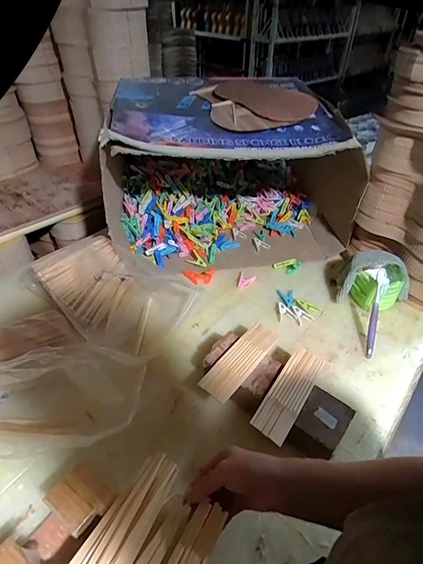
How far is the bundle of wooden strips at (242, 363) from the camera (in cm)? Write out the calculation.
Endpoints: (269, 329), (210, 394)
Physical size ≈ 15.2 cm
Size in the image = √((269 - 210)² + (394 - 329)²) = 88 px
Focal length ≈ 350 px
Depth = focal length × physical size / size in the image = 350 × 15.2 / 88 = 60.5 cm
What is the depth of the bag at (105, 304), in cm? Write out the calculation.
Endpoints: (40, 258), (168, 338)
Physical size ≈ 33.9 cm
Size in the image = √((168 - 40)² + (338 - 258)²) = 151 px
Depth = focal length × physical size / size in the image = 350 × 33.9 / 151 = 78.6 cm
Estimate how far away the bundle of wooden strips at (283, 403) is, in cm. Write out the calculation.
Endpoints: (312, 354), (264, 435)
Physical size ≈ 15.0 cm
Size in the image = √((312 - 264)² + (435 - 354)²) = 94 px
Depth = focal length × physical size / size in the image = 350 × 15.0 / 94 = 55.9 cm
